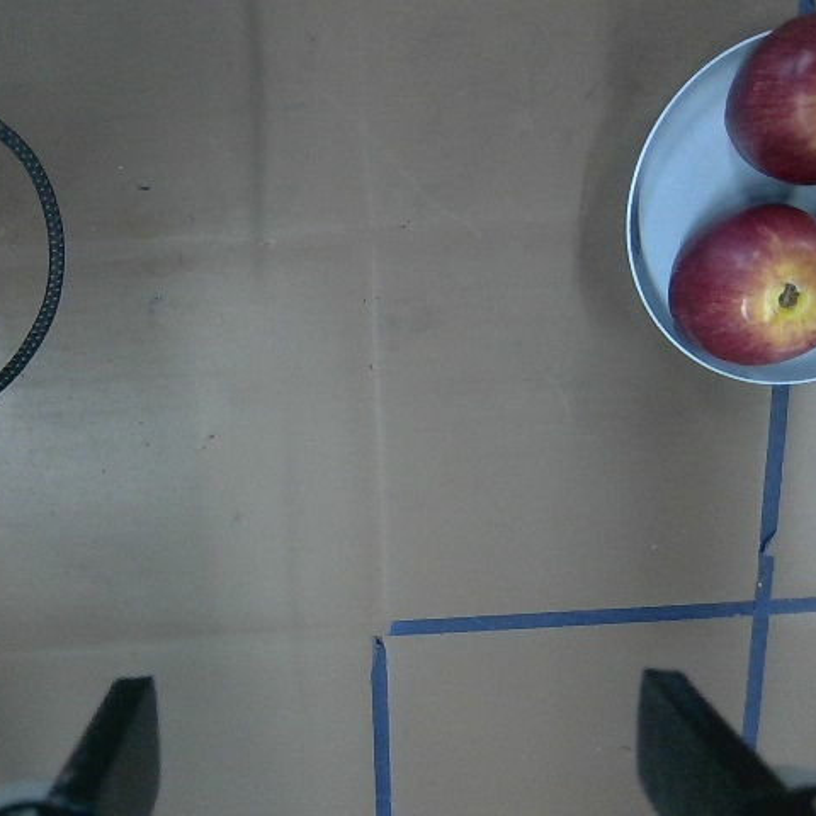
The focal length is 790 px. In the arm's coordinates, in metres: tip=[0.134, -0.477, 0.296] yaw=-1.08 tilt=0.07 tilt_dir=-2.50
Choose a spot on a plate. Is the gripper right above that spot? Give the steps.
Plate: pixel (692, 179)
Spot straight below the gripper: (353, 422)
Offset right in the picture ≈ 0.182 m
Offset up in the picture ≈ 0.129 m
Picture right, in the arm's axes = (cos(yaw), sin(yaw)) = (cos(-1.08), sin(-1.08)) = (0.471, -0.882)
Picture up, in the arm's axes = (-sin(yaw), cos(yaw)) = (0.882, 0.471)
Move = offset right × picture right + offset up × picture up = 0.182 × (0.471, -0.882) + 0.129 × (0.882, 0.471) = (0.200, -0.100) m
Goal = tip + move = (0.134, -0.477) + (0.200, -0.100) = (0.334, -0.577) m
Distance to move = √(0.200² + (-0.100)²) = 0.224 m
Lined up (within 0.02 m)? 0.224 ≥ 0.02, so no
